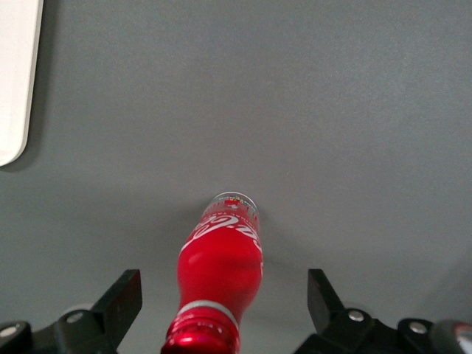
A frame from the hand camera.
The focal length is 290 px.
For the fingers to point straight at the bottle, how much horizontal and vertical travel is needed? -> left by 0 cm, then up by 1 cm
